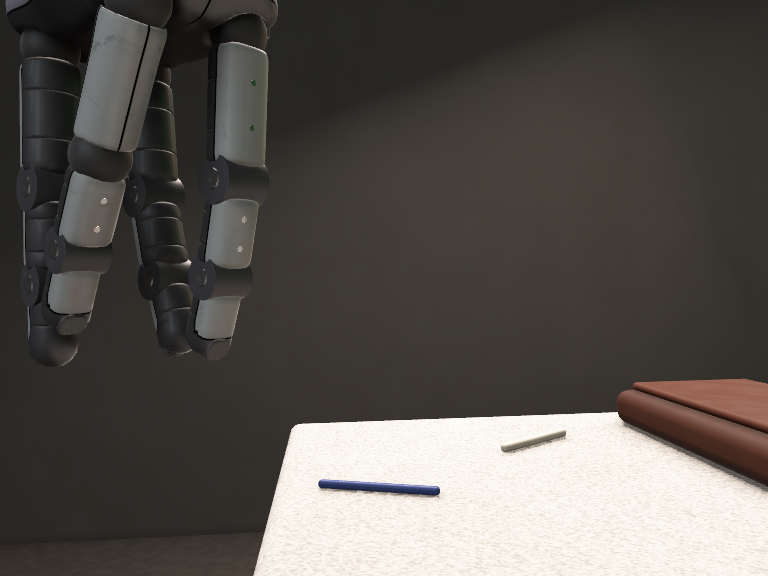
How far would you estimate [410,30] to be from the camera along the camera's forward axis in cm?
273.4

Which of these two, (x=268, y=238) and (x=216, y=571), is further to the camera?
(x=268, y=238)

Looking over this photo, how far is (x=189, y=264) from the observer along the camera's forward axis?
0.257 m

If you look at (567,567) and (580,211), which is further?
(580,211)

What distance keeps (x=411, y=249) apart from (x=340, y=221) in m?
0.316

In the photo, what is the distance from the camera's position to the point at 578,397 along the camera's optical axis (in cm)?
279.5

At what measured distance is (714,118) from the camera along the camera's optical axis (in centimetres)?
284.6

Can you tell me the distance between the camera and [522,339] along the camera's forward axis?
277.4 centimetres

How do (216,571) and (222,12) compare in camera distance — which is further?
(216,571)

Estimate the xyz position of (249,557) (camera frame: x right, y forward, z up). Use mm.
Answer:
(-497, 2431, -997)

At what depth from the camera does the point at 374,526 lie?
1.898 feet

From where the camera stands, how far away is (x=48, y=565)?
239.5 centimetres

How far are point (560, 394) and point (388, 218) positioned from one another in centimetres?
104.1

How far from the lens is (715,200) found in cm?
284.7

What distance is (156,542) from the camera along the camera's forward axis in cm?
259.4

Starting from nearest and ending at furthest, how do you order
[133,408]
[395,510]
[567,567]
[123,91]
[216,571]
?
[123,91] → [567,567] → [395,510] → [216,571] → [133,408]

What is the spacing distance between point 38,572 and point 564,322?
2.220m

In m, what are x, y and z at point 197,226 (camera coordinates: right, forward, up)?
(-0.755, 2.661, 0.249)

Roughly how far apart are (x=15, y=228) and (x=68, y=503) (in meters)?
1.112

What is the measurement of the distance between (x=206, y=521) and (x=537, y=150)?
205.4 centimetres

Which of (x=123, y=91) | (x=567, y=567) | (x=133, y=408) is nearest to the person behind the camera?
(x=123, y=91)

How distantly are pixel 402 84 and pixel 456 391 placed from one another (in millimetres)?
1298

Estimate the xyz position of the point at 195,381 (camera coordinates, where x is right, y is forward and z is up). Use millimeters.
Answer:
(-763, 2660, -378)
